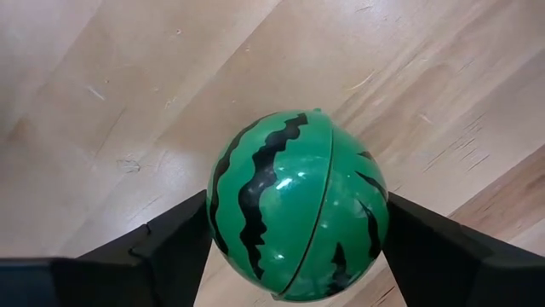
distance camera to point (152,263) ... 6 cm
further back: point (258,30) or point (249,233) ... point (258,30)
spatial distance point (249,233) to point (74,166) ... 9 cm
